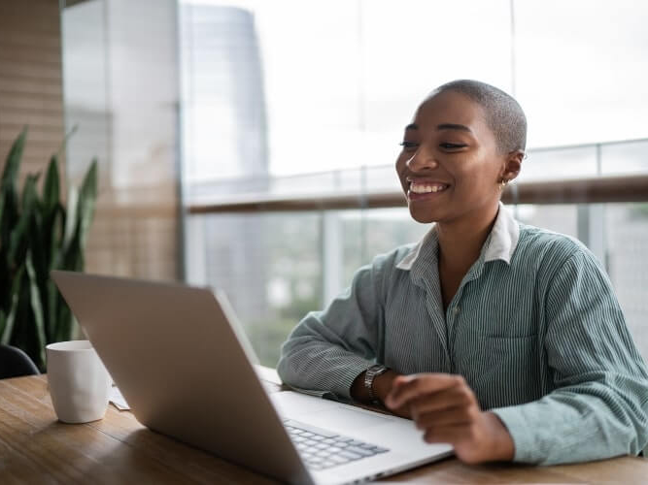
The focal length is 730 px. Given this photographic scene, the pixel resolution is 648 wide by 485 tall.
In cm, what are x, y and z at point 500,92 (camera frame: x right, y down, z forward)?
(35, -29, 142)

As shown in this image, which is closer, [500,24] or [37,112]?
[500,24]

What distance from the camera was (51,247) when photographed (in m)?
3.40

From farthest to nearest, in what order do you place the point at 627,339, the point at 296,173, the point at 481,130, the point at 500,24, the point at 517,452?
the point at 296,173, the point at 500,24, the point at 481,130, the point at 627,339, the point at 517,452

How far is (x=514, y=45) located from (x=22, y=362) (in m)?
1.72

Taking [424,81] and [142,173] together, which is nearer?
[424,81]

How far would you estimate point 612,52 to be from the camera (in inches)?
81.7

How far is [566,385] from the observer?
1.11m

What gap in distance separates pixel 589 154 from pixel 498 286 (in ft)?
3.29

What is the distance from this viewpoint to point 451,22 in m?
2.52

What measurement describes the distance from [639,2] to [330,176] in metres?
1.45

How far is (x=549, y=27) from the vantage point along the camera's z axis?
222 centimetres

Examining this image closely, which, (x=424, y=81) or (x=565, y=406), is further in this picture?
(x=424, y=81)

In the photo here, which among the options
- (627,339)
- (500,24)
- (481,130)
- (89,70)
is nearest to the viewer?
(627,339)

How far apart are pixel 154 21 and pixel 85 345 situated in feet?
10.4

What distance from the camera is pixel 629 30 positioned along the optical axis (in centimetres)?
204

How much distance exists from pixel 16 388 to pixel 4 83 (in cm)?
256

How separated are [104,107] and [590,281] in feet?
11.1

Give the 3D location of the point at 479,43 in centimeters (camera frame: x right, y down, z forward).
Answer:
(52, -66, 242)

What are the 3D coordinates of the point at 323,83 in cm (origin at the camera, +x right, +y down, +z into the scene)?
(0, -68, 315)

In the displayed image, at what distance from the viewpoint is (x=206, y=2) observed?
3.87 m

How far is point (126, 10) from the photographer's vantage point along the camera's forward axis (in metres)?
4.05

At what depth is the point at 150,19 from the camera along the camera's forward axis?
13.4 feet
